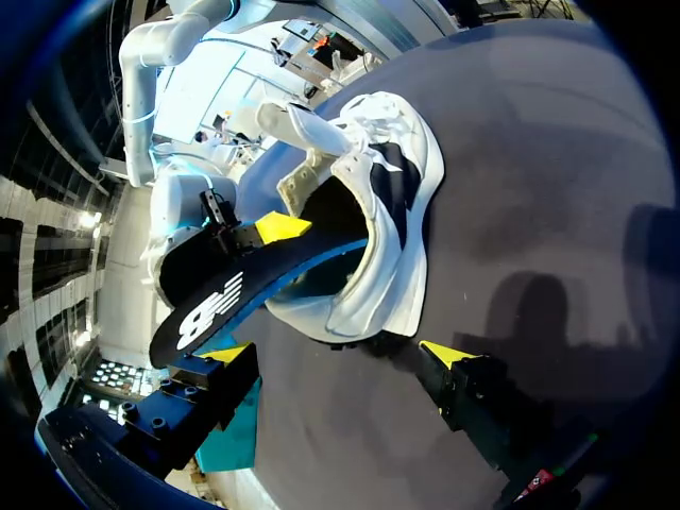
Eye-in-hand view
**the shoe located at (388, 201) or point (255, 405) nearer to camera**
The shoe located at (388, 201)

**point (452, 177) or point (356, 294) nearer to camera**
Point (356, 294)

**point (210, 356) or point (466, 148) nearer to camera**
Point (210, 356)

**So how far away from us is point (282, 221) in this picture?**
16.9 centimeters

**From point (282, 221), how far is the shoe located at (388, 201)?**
8.2 centimeters

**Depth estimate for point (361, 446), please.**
18.6 centimeters

